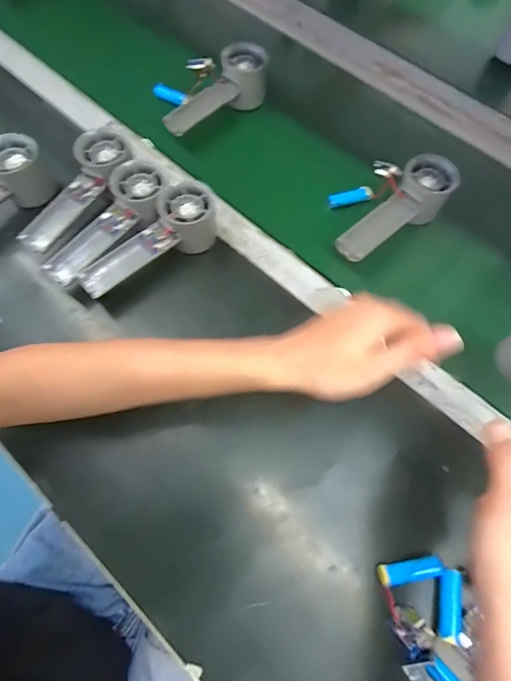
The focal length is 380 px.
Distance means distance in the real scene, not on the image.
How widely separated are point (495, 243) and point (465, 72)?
540mm

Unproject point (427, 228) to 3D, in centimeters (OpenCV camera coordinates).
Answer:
(20.5, -13.4, 45.5)

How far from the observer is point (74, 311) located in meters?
0.403

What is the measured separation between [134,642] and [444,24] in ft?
3.801

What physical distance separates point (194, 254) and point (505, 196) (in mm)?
451

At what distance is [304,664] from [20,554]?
356mm

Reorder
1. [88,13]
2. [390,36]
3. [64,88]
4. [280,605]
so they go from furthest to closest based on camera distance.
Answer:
[390,36]
[88,13]
[64,88]
[280,605]

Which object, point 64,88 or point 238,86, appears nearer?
point 238,86

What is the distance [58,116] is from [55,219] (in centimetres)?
16.2

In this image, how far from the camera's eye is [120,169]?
1.310 feet

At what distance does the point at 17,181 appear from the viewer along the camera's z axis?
1.310ft

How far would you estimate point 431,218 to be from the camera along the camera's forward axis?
0.453 m

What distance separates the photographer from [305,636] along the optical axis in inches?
11.83

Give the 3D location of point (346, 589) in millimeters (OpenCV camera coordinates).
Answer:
(75, 205, 314)

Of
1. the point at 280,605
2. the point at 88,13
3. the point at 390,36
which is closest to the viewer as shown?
the point at 280,605

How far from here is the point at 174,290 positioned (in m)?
0.422

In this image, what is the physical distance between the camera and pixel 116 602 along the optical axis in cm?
45.7

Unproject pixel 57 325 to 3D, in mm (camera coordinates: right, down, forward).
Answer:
(-210, -16, 403)

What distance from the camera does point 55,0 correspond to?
2.032ft

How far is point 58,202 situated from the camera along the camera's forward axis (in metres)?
0.406

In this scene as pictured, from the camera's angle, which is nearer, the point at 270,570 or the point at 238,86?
the point at 270,570

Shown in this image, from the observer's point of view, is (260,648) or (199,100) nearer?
(260,648)

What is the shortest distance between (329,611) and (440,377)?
23.5 cm
